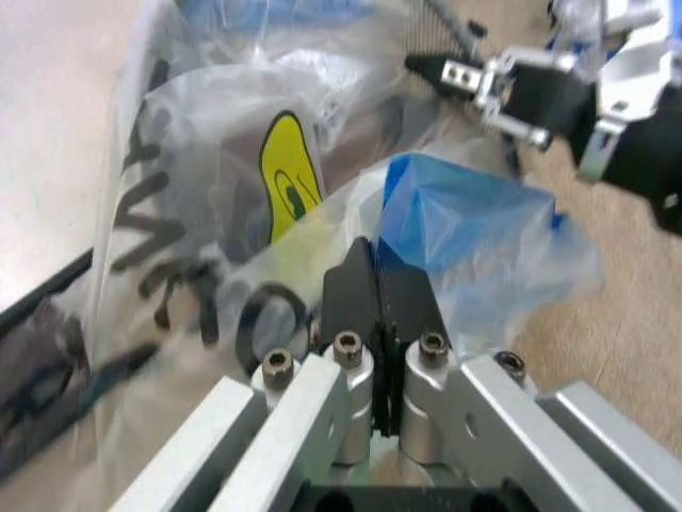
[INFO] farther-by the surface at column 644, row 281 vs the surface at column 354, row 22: 0.453 m
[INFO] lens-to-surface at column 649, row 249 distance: 0.740 m
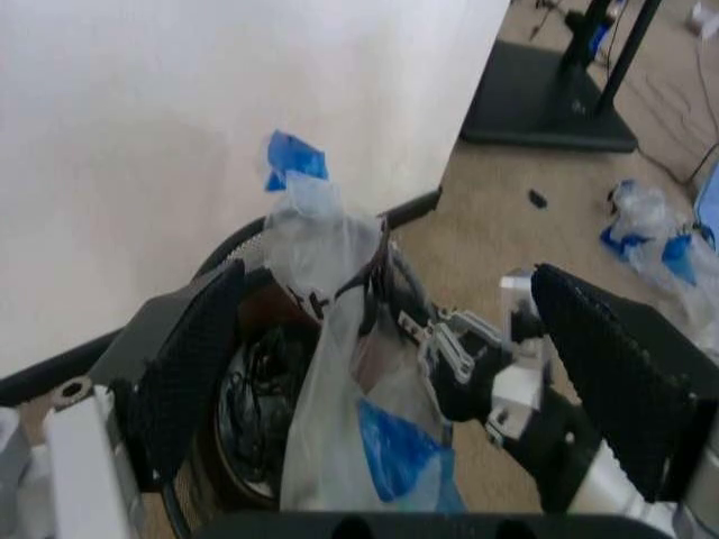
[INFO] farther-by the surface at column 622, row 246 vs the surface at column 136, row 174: 0.559 m
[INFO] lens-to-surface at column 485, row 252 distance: 0.905 m
